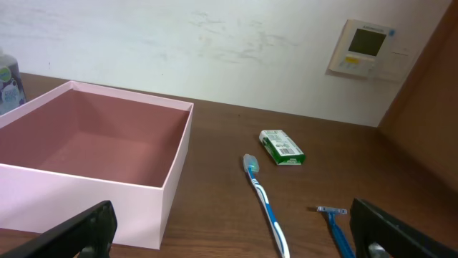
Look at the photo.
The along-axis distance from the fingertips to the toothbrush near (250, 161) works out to 10.5 in.
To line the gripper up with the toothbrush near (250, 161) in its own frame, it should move 1.5 in to the right and 5.8 in down.
